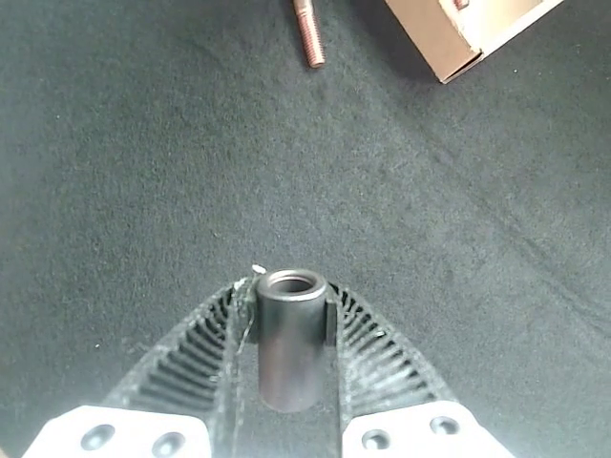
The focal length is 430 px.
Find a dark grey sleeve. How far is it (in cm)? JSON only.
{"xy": [289, 343], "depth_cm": 12.0}
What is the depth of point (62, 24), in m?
0.229
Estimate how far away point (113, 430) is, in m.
0.074
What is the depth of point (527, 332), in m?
0.272
